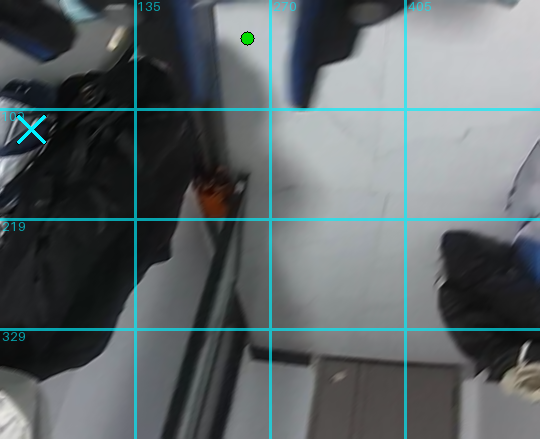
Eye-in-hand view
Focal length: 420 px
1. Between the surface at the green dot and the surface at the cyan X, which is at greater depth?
surface at the green dot
